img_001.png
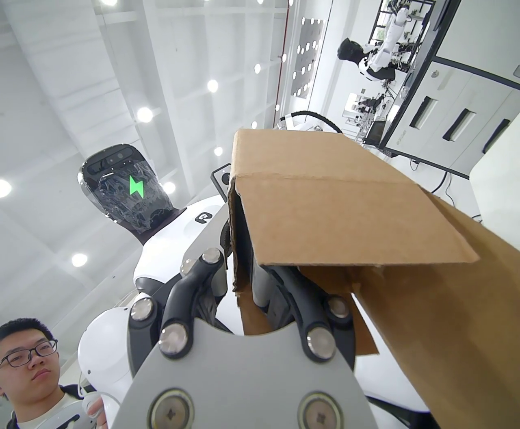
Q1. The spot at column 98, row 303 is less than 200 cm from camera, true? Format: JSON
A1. {"value": false}

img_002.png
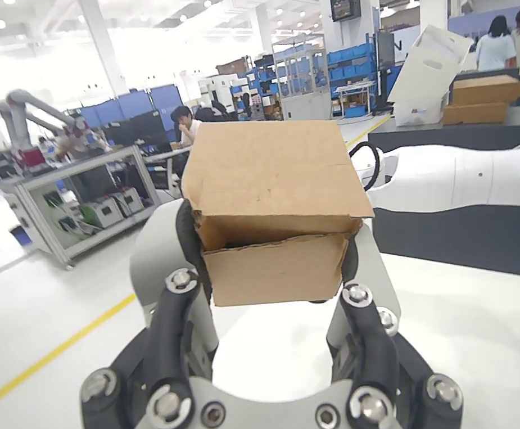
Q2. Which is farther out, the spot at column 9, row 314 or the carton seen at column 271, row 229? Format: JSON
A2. {"value": "spot at column 9, row 314"}

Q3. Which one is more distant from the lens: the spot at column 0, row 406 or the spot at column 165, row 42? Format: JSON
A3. {"value": "spot at column 165, row 42"}

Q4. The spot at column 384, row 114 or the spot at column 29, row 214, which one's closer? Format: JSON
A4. {"value": "spot at column 29, row 214"}

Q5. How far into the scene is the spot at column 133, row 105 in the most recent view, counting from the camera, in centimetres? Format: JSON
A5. {"value_cm": 652}

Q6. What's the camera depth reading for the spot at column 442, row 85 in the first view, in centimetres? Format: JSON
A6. {"value_cm": 58}

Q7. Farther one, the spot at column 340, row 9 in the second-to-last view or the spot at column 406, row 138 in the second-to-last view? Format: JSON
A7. {"value": "spot at column 340, row 9 in the second-to-last view"}

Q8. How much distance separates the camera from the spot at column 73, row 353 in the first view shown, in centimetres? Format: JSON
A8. {"value_cm": 364}

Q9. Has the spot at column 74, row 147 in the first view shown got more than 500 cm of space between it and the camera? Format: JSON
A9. {"value": false}

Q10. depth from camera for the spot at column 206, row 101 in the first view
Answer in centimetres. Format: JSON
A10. {"value_cm": 414}

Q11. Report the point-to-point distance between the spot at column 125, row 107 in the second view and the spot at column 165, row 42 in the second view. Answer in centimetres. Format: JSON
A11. {"value_cm": 212}

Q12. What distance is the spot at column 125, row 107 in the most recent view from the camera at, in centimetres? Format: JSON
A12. {"value_cm": 647}

